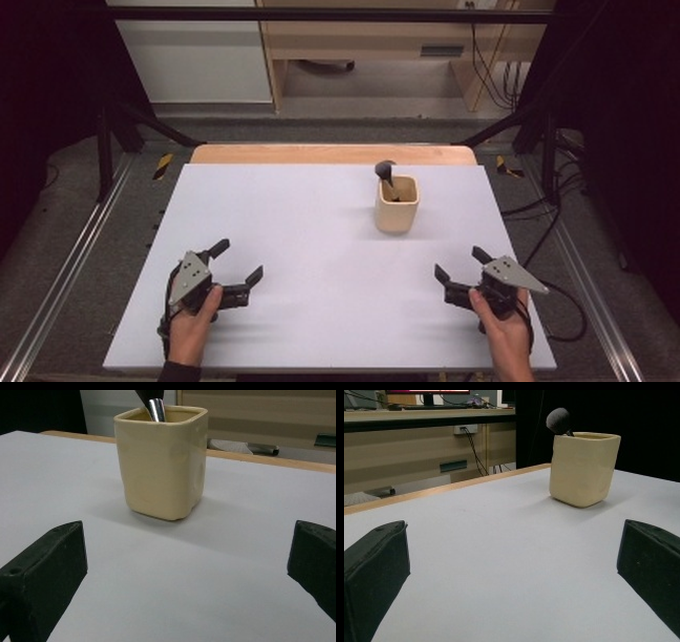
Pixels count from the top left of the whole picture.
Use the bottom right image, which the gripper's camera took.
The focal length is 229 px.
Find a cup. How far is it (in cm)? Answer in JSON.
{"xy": [583, 468], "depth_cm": 34.2}
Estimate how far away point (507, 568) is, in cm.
24.2
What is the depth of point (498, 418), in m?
1.33
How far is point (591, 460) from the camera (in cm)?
33.4
